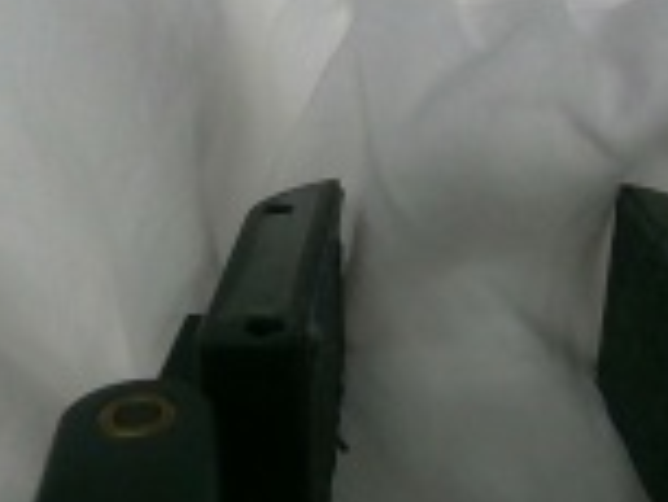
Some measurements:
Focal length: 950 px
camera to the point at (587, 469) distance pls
98 millimeters
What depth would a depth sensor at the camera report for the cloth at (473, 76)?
128 millimeters
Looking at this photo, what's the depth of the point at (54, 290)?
114 millimeters
